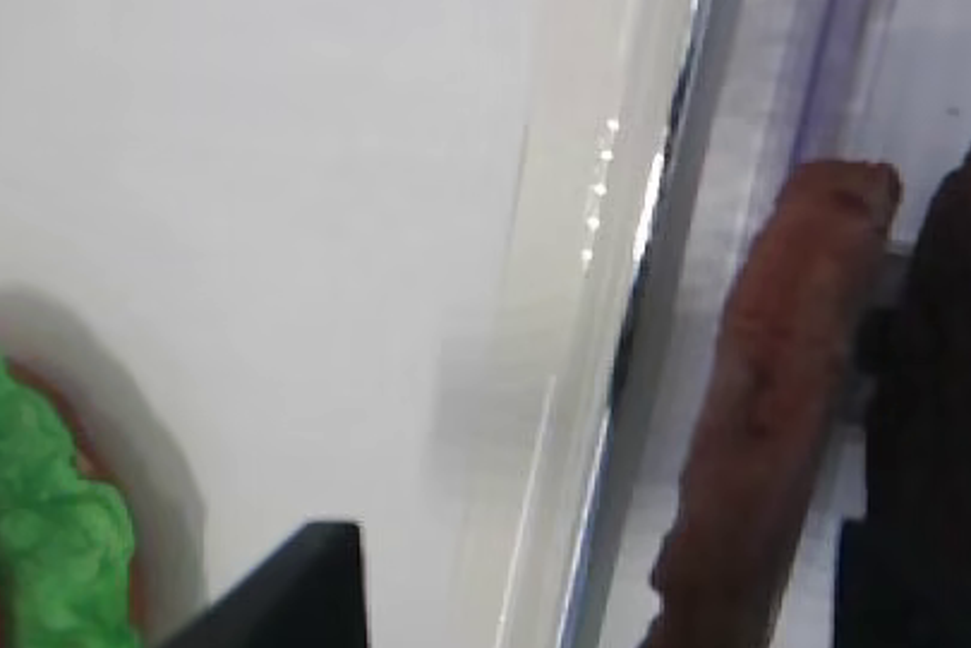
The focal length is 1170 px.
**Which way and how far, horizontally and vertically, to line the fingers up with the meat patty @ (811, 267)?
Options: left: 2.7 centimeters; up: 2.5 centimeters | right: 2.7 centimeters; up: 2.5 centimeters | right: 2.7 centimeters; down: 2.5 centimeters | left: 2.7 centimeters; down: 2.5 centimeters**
right: 2.7 centimeters; up: 2.5 centimeters

